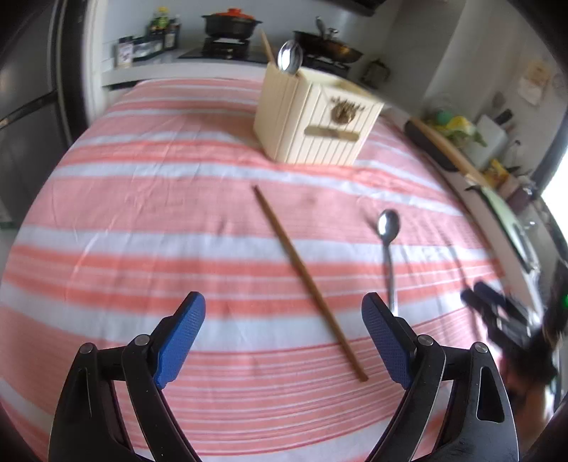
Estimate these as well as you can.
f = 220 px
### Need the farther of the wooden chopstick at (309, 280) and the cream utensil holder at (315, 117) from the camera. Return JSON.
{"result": "cream utensil holder"}

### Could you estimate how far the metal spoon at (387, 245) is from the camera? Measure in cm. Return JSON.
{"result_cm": 25.4}

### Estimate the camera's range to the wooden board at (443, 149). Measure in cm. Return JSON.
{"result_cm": 47.7}

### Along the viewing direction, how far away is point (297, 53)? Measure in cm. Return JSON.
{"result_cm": 24.8}

